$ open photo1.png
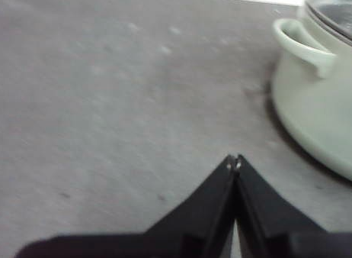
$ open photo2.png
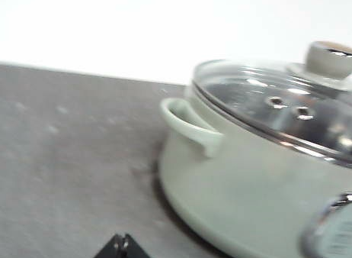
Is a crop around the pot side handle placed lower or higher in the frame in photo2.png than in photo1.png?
lower
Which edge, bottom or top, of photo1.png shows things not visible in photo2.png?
bottom
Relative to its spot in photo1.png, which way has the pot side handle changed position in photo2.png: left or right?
left
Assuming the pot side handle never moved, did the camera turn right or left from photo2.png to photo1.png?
left
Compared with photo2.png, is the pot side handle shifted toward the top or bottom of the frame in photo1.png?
top
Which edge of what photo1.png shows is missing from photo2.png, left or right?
left
